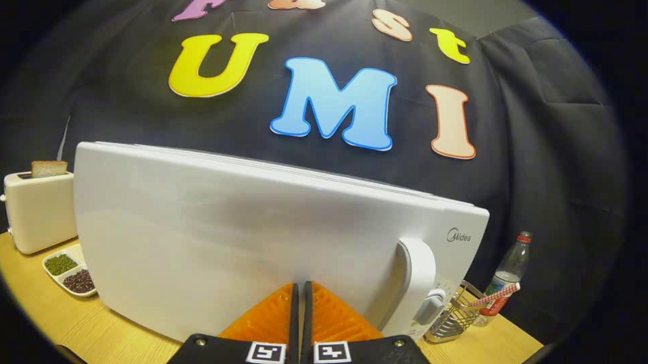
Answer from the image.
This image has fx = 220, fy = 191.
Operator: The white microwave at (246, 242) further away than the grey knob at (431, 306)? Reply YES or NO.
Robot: NO
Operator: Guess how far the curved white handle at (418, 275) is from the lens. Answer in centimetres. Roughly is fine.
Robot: 11
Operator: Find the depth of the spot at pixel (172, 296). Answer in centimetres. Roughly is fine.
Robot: 12
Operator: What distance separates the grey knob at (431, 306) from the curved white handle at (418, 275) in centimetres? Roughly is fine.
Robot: 7
